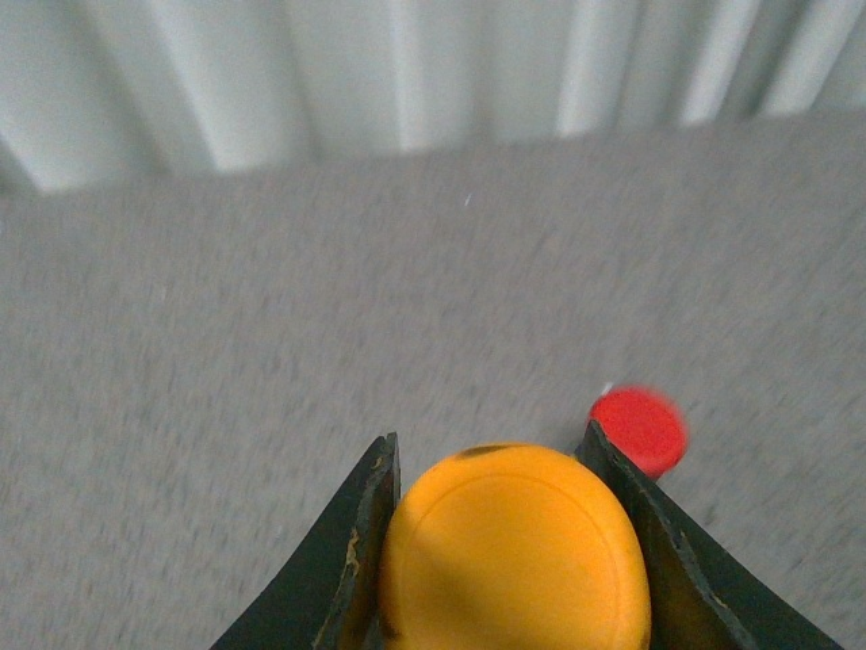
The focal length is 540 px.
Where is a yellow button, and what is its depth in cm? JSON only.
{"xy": [512, 551], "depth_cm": 7.3}
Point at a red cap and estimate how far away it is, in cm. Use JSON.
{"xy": [642, 420], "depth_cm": 19.8}
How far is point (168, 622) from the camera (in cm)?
23.4
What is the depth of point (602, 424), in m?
0.199
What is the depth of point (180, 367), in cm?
32.1
